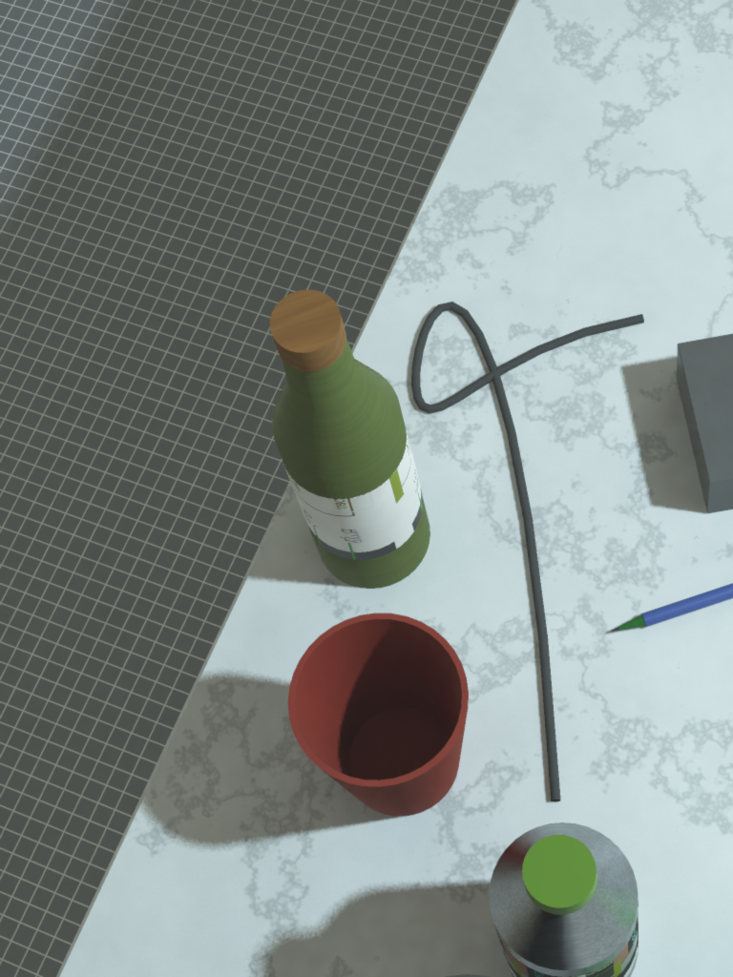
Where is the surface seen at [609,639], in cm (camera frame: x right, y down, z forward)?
(12.2, 7.6, 99.2)

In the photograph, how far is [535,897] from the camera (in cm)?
79.6

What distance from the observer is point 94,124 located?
6.727 feet

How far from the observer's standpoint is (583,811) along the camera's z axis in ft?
3.141

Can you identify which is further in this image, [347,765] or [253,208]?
[253,208]

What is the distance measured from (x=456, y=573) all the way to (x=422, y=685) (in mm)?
81

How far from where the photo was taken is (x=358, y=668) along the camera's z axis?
0.943 meters

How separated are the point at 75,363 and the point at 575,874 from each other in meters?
1.228

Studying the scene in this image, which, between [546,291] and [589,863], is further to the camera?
[546,291]

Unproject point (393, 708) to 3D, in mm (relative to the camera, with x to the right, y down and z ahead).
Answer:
(14, 110, 987)

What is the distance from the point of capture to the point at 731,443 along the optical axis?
98.4 centimetres

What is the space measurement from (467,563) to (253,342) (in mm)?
934

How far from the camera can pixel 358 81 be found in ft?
6.662

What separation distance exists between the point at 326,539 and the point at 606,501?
0.154m

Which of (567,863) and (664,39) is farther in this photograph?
(664,39)

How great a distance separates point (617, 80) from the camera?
3.701ft

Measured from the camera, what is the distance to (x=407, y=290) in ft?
3.573

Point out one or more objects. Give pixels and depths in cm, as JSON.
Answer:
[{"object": "cup", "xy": [382, 711], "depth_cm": 98.7}]
